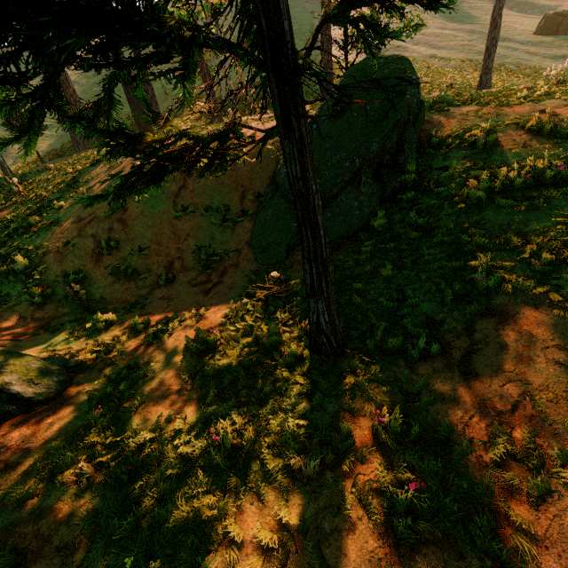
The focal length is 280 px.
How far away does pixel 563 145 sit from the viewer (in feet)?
21.6

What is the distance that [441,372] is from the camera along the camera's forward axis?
4395 mm

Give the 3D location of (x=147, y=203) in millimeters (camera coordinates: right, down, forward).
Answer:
(-4842, -2855, 10094)

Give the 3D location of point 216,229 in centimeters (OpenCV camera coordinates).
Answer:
(-236, -190, 988)

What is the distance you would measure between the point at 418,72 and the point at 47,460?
36068mm

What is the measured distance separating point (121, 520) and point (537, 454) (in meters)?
4.78

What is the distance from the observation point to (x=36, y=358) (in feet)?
18.5

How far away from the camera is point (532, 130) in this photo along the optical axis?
7.17 metres

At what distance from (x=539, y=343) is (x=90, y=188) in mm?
15277

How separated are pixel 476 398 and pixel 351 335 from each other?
2.18 meters

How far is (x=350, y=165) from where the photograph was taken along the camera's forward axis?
745cm

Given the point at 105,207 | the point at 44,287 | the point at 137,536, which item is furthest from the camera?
the point at 105,207

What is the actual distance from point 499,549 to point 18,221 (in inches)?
672

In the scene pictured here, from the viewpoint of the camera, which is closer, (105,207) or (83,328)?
(83,328)

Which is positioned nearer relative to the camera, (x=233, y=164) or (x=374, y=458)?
(x=374, y=458)

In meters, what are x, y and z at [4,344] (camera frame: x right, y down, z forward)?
(-6.98, 1.52, 7.10)

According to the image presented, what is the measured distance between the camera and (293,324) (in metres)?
6.44

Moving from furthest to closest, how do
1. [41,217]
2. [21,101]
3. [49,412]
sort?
[41,217], [49,412], [21,101]

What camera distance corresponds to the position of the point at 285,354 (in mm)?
5434

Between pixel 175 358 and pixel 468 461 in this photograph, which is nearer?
pixel 468 461

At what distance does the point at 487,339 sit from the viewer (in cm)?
453

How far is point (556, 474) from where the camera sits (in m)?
2.94

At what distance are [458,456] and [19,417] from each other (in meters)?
6.72
